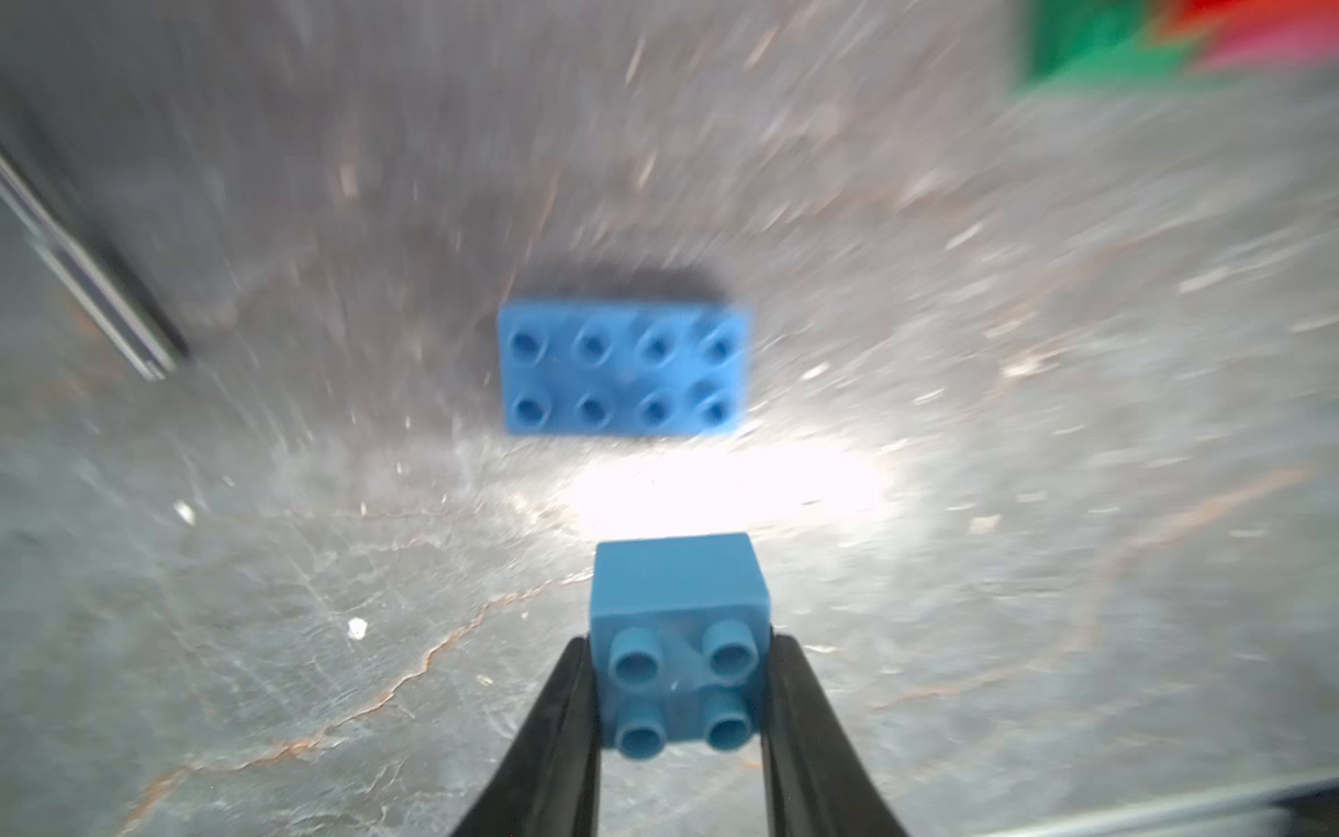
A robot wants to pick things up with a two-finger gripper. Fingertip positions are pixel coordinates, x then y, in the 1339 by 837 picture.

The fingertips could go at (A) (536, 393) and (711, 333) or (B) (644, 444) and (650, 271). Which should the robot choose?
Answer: B

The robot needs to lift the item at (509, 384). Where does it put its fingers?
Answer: [[621, 262], [626, 455]]

